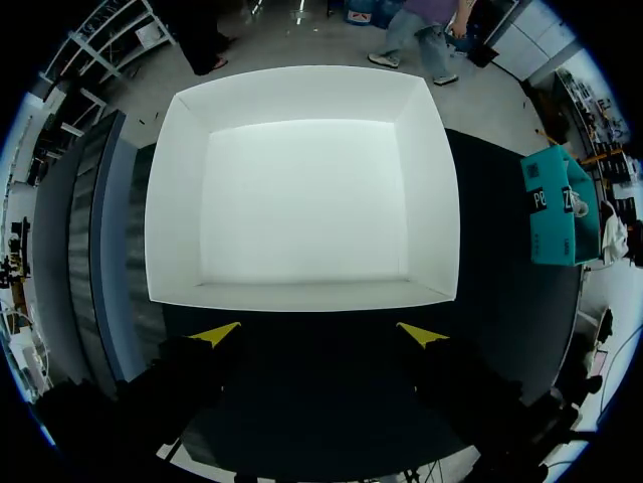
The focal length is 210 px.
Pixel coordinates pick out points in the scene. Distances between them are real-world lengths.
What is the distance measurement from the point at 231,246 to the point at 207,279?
0.08 m

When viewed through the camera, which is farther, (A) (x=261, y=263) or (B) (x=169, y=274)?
(A) (x=261, y=263)

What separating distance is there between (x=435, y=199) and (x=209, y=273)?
381mm

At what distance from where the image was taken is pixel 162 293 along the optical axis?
0.734 feet

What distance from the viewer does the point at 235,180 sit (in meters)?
0.34

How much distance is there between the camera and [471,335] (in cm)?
35.0

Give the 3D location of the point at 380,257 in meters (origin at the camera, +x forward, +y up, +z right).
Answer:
(0.347, -0.017, 0.102)

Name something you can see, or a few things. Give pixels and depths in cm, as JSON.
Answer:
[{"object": "plain white box", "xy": [301, 191], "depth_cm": 34.5}, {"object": "dark counter", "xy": [497, 252], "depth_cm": 35.1}]

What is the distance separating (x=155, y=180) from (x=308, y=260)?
0.27 metres

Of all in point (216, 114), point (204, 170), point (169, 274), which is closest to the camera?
point (169, 274)

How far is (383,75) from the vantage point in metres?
0.22

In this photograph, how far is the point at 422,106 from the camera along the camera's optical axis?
23.4cm

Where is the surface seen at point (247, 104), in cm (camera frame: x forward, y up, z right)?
(28.1, 23.8, -12.0)

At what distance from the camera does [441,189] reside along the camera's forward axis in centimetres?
23.2

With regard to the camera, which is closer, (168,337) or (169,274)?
(169,274)

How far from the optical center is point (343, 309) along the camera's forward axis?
0.700 ft

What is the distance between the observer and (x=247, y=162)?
34.3 centimetres

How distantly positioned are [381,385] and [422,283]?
23.1 cm
